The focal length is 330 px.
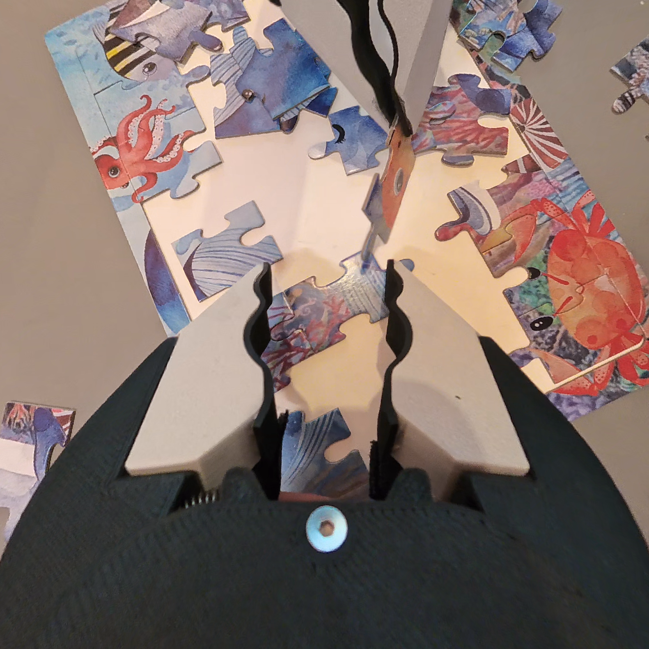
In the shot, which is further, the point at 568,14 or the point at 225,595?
the point at 568,14

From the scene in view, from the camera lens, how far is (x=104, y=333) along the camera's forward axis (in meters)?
0.166

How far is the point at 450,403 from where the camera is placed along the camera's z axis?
74 millimetres

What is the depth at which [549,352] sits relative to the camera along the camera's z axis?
15.3 cm

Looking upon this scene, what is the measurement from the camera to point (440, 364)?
0.084 m

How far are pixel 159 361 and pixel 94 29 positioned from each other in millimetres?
213

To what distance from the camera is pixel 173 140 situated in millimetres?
168

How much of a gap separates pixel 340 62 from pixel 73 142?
152 mm

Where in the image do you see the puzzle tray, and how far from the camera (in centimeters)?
(310, 195), 16.3 centimeters

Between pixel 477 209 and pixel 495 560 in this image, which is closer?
pixel 495 560

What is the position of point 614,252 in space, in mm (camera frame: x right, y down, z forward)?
(138, -35, 152)

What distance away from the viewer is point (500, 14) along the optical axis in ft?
0.520

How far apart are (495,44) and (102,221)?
225mm

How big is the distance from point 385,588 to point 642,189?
20.7cm

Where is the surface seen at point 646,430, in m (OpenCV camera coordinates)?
(0.143, 0.046, 0.149)

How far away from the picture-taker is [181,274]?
0.165 meters

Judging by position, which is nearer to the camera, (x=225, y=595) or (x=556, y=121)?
(x=225, y=595)

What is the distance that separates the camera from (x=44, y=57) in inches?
6.86
